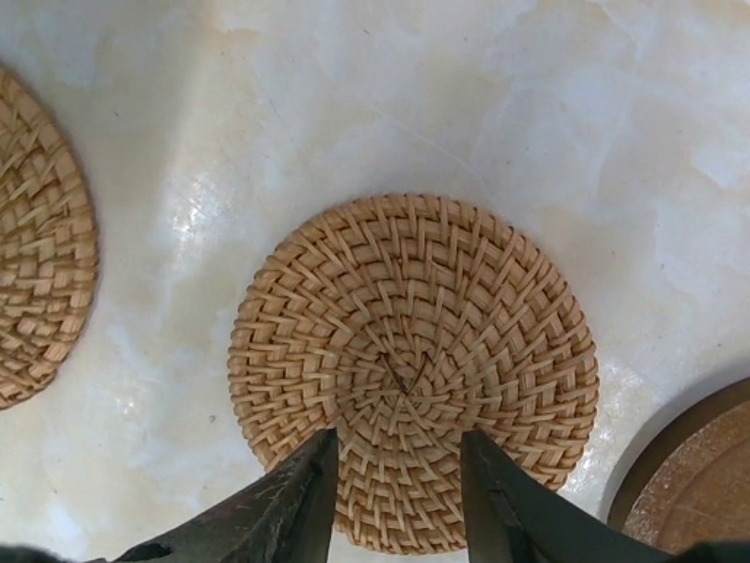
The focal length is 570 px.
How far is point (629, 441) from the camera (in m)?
0.154
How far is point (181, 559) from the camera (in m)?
0.063
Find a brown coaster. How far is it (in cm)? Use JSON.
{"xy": [22, 257], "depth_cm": 15.2}
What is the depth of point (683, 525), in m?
0.150
